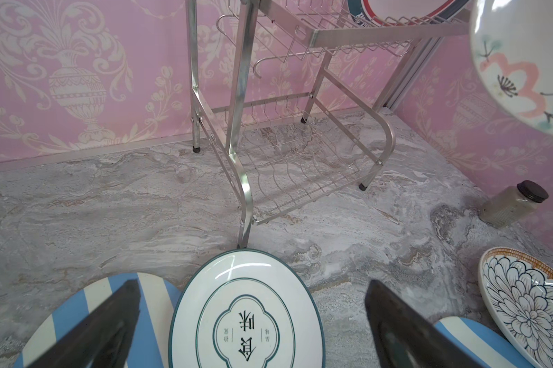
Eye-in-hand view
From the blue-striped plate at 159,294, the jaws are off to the right as seen in the photo.
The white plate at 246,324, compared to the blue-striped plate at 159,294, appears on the right side in the image.
